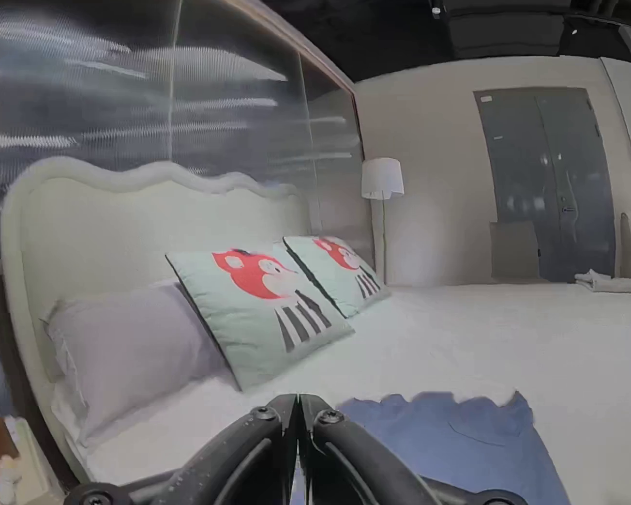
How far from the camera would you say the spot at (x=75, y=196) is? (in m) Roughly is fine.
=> 0.61m
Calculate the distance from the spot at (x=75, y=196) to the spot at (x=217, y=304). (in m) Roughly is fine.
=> 0.58m
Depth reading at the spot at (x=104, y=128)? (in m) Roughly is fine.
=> 0.71m
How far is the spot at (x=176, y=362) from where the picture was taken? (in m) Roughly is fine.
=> 0.51m
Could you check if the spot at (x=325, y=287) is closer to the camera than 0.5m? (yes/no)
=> No
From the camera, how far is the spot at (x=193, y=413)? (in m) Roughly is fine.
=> 0.41m
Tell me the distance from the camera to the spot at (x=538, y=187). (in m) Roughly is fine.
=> 2.18m
